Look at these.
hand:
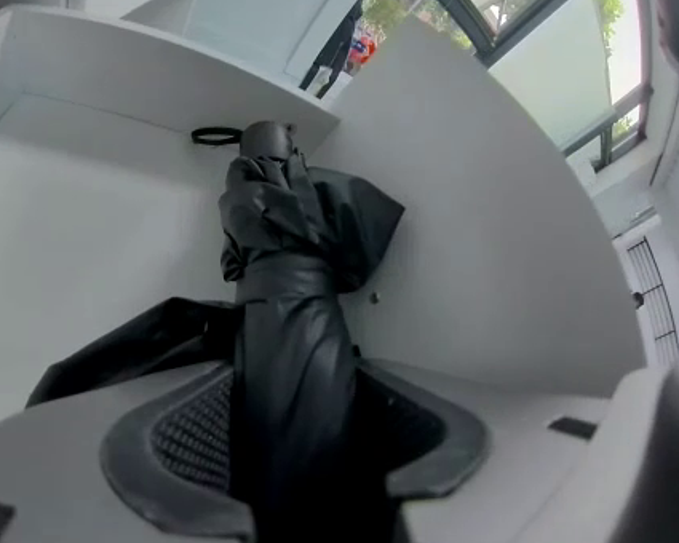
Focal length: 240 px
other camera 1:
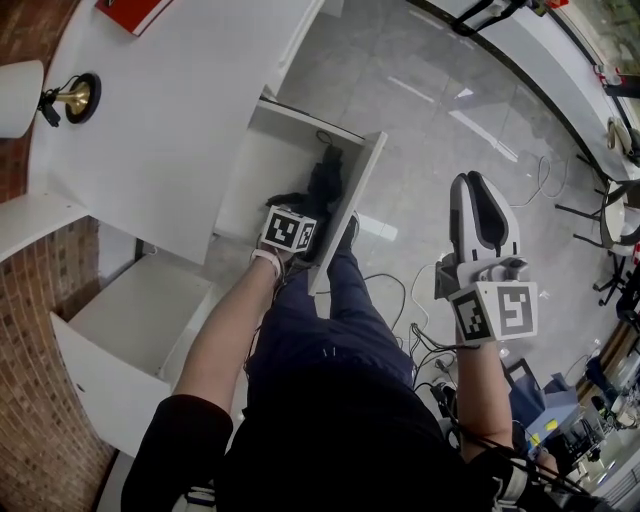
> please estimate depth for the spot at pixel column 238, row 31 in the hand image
24.0 inches
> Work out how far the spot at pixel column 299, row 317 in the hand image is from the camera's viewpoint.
4.0 inches
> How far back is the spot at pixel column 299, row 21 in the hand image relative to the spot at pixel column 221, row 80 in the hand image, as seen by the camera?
20.3 inches
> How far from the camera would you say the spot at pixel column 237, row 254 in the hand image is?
4.3 inches
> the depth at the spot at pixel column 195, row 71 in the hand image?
4.5 inches
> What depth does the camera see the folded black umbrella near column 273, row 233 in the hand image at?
4.2 inches
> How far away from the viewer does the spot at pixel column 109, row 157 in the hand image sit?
4.4 inches
